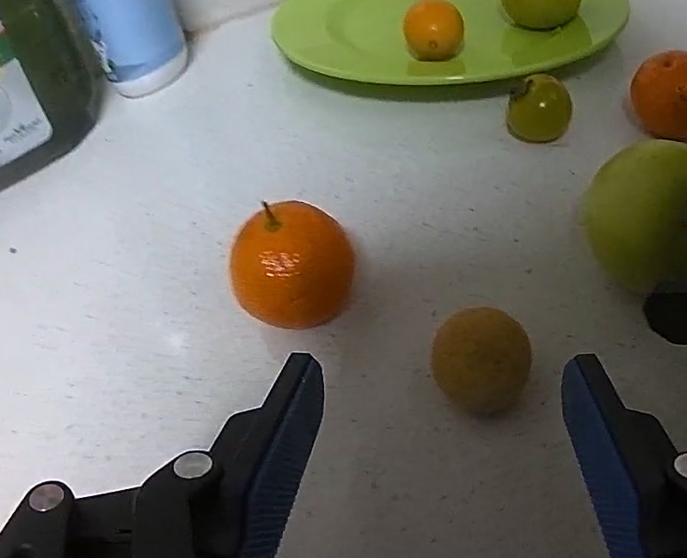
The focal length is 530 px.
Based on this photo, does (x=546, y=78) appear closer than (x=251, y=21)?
Yes

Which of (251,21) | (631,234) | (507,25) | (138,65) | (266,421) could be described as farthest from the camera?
(251,21)

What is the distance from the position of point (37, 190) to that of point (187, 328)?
0.170 meters

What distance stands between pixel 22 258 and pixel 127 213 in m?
0.067

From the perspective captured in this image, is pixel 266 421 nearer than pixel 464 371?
Yes

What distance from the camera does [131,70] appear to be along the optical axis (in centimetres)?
29.7

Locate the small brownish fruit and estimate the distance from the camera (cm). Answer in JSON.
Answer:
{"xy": [481, 358], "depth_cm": 13.1}

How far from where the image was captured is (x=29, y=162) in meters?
0.283

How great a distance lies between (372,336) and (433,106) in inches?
5.11

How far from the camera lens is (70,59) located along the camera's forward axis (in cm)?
27.7

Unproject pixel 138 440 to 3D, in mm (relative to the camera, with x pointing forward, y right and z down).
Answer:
(163, -70, 54)

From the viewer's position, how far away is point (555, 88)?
0.195 metres

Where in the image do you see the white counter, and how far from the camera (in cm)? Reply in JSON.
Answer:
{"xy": [122, 360], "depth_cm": 18.5}

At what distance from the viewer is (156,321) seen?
0.634 feet

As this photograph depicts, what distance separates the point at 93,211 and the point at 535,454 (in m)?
0.228

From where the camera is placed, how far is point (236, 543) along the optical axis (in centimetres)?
6.9

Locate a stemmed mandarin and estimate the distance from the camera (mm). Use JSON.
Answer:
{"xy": [291, 264], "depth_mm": 155}

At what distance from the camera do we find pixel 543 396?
0.468 ft

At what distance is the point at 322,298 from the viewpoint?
16.1cm

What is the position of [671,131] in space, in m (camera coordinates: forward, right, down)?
(0.184, 0.136, -0.061)
